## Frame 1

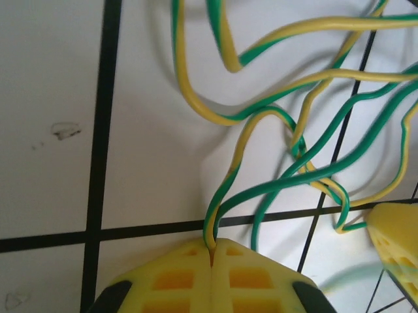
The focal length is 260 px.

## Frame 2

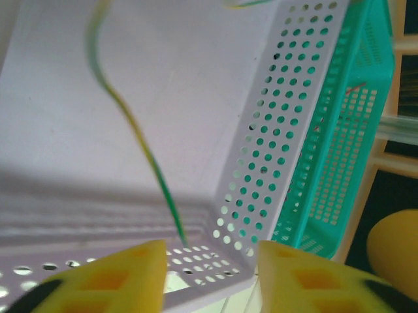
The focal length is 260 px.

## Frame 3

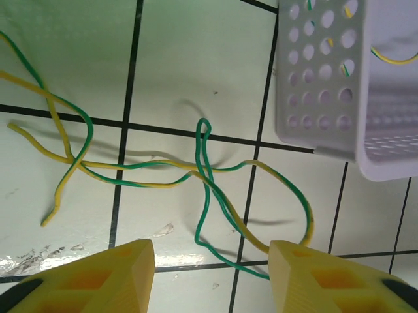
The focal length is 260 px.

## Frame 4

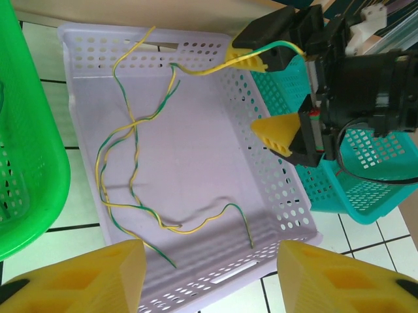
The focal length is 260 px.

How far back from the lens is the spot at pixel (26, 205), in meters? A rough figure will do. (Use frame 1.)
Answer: 0.06
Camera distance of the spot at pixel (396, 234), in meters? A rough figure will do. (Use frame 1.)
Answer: 0.13
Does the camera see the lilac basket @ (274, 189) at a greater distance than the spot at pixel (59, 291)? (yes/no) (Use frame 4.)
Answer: yes
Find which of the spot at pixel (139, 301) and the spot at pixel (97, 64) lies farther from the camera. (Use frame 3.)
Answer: spot at pixel (97, 64)
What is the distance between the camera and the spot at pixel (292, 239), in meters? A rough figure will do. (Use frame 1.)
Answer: 0.12
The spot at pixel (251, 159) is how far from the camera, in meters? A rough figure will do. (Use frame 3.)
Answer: 0.20
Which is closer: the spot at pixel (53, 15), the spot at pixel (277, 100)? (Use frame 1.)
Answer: spot at pixel (53, 15)
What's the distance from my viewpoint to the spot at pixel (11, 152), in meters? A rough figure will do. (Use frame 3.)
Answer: 0.14
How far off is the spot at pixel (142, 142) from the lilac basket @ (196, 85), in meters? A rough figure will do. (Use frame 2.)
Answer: 0.08
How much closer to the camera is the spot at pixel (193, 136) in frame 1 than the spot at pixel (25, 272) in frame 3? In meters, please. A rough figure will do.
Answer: 0.08
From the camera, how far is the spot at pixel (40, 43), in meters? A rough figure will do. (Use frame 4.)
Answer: 0.36
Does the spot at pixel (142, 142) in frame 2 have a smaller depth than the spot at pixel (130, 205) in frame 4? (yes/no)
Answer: yes
